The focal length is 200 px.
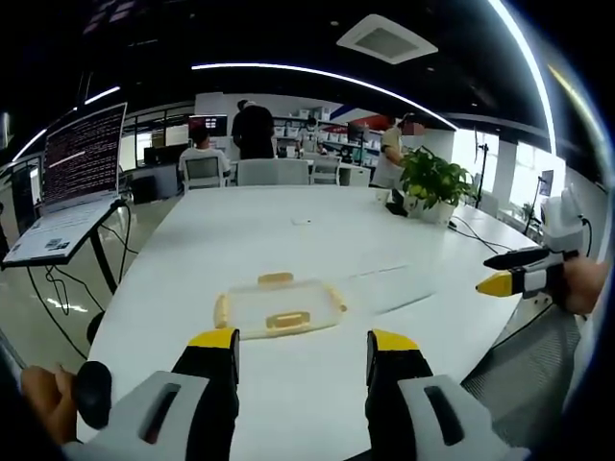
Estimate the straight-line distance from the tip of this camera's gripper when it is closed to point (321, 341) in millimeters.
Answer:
161

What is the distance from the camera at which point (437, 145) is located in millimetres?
5355

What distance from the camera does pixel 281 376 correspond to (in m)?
0.200

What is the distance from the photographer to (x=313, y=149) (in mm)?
4448

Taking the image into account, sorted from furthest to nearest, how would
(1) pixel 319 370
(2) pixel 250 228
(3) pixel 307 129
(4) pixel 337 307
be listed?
(3) pixel 307 129 → (2) pixel 250 228 → (4) pixel 337 307 → (1) pixel 319 370

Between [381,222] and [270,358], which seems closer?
[270,358]

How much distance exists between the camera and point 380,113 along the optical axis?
5.259 m

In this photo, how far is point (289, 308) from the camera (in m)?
0.307

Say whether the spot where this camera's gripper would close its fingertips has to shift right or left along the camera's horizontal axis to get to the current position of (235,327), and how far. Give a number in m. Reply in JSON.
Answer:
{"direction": "left", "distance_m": 0.094}

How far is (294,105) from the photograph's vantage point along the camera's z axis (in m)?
4.941

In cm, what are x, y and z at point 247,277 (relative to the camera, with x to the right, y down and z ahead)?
(-10.6, 7.4, 37.4)

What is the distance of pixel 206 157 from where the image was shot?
6.111 ft

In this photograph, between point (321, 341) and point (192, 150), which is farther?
point (192, 150)

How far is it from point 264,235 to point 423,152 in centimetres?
79.4

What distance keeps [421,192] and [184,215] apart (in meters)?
0.923

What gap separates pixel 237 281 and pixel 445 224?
83.3 centimetres

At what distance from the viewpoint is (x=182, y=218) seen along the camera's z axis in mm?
623

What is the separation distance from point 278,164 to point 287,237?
2.613 ft

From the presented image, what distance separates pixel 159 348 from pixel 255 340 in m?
0.142

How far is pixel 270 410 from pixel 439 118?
7180 mm

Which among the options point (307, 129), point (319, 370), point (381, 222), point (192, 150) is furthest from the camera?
point (307, 129)

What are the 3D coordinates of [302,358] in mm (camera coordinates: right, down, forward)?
(-1, 153, 227)

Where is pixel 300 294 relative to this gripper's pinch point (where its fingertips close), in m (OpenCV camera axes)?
(-0.003, 0.045, 0.214)

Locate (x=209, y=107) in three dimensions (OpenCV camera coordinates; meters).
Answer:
(-2.634, -3.671, 4.365)

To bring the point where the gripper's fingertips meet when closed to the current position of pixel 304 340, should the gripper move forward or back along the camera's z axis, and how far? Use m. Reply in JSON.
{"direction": "forward", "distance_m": 0.130}

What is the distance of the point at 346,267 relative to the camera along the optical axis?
1.407 ft
